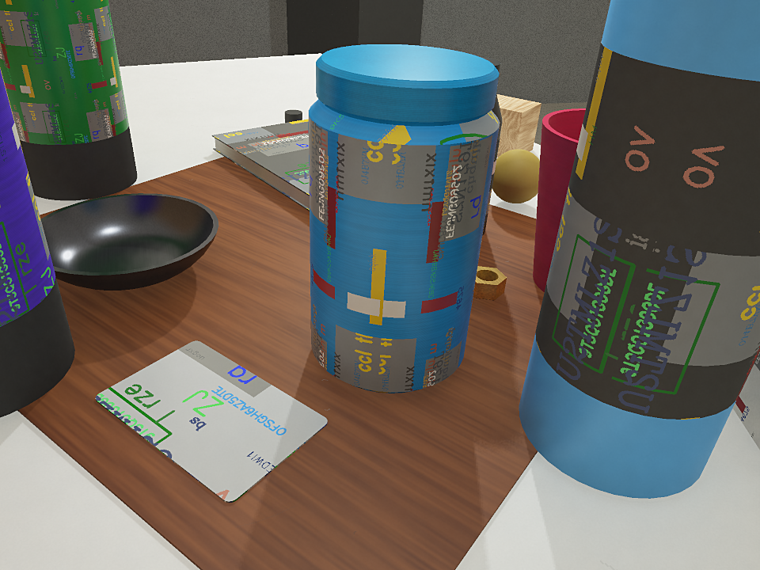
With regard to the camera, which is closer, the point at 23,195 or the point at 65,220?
the point at 23,195

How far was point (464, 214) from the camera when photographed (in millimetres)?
225

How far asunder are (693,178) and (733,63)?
3.0 cm

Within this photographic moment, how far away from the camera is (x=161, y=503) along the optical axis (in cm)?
21.2

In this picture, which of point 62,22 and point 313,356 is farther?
point 62,22

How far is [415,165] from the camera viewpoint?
0.206 m

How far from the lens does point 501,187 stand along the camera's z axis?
438 mm

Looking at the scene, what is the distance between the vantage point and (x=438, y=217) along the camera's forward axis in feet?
0.719

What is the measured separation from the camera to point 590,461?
22.3cm

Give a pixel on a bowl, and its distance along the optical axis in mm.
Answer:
(127, 240), 368 mm

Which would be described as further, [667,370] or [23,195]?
[23,195]

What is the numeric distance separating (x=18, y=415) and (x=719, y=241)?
0.263m

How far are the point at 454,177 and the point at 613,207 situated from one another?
5.6 cm

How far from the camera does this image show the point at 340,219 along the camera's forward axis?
8.86 inches

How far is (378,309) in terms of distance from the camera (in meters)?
0.238

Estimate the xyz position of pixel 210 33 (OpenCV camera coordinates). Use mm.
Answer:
(-933, -1388, 3334)

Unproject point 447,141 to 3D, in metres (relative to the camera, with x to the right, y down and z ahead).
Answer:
(0.023, -0.049, 0.205)

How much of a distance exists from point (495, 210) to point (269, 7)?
3338mm

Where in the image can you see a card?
(212, 418)
